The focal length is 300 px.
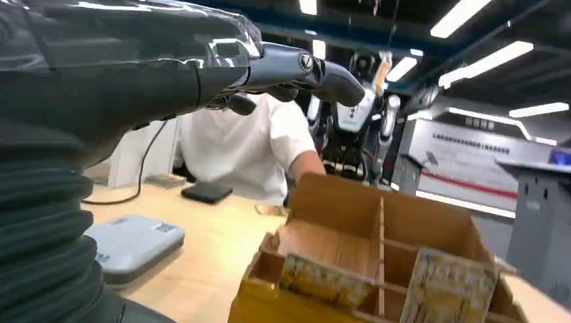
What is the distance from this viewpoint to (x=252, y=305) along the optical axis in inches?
7.43

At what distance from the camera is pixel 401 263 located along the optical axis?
0.818 feet

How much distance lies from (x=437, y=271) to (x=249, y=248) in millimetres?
254

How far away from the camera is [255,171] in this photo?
2.741 feet

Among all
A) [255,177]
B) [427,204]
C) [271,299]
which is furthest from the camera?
[255,177]

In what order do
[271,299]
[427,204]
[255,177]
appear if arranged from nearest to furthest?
[271,299] < [427,204] < [255,177]

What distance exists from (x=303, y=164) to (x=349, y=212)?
1.390ft

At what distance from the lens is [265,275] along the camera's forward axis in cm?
21.7

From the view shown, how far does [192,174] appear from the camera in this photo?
87.0cm

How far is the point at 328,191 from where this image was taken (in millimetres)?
318

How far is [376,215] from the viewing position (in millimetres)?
310

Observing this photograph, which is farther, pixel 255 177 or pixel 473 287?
pixel 255 177

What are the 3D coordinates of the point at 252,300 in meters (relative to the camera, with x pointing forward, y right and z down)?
(0.189, -0.021, 0.090)

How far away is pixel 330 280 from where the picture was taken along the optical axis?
0.17 m

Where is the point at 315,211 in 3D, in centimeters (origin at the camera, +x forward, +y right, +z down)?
(32.2, 3.3, 5.5)

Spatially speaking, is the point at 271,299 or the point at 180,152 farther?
the point at 180,152

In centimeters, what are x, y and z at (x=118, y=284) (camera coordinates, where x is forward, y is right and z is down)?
(25.9, -14.9, 11.0)

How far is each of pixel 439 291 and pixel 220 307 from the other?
184 millimetres

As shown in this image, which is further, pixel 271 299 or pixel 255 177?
pixel 255 177

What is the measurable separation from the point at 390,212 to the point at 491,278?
0.401 ft

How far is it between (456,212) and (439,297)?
0.13 metres

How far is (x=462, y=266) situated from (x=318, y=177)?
15.7cm

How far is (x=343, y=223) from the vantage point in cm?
31.9
